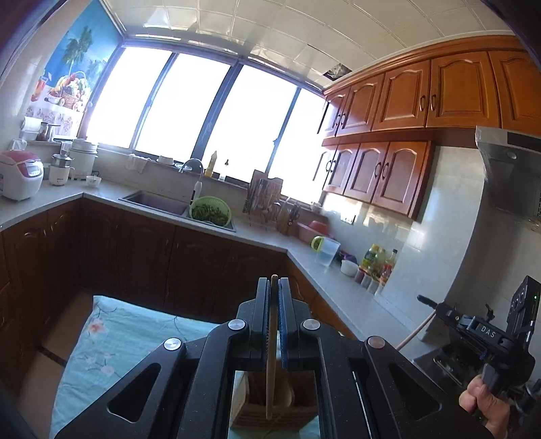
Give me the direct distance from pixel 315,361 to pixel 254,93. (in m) approx. 2.041 metres
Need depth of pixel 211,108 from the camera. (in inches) approx. 60.7 inches
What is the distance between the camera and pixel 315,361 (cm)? approx. 6.6 centimetres
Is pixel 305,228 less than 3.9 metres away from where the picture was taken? yep
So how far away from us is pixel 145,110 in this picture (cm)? approx. 135.7 centimetres
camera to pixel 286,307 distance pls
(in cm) approx. 9.0 centimetres
